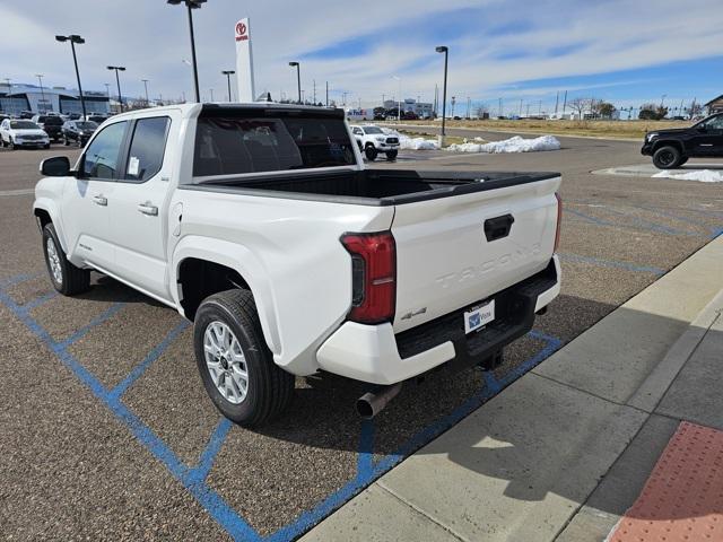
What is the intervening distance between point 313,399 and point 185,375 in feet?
3.39

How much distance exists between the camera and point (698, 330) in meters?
4.29

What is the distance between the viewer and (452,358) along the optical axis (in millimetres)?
2506

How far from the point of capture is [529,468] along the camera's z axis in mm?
2695

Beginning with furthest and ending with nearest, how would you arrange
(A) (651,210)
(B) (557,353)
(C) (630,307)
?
(A) (651,210) > (C) (630,307) > (B) (557,353)

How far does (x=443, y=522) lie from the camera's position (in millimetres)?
2324

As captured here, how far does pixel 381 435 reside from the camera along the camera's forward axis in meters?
3.02

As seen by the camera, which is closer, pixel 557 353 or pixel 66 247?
pixel 557 353

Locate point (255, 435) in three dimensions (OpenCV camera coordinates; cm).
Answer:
(-63, 98, 301)

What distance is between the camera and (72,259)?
16.1 feet

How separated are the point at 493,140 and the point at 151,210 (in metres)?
41.4

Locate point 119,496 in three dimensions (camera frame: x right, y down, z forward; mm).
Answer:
(-1209, 1125, 2514)

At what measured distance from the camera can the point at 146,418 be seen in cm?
319

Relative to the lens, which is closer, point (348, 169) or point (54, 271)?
point (348, 169)

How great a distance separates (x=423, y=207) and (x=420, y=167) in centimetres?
1932

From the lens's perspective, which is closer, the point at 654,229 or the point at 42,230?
the point at 42,230

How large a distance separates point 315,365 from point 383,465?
736mm

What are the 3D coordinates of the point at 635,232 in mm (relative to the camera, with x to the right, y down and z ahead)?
(4495, -640, 8266)

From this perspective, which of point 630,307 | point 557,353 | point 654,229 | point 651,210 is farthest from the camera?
point 651,210

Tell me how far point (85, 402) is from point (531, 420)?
9.54 feet

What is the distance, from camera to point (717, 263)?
6.34 m

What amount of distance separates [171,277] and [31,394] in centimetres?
128

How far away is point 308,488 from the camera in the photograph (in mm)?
2576
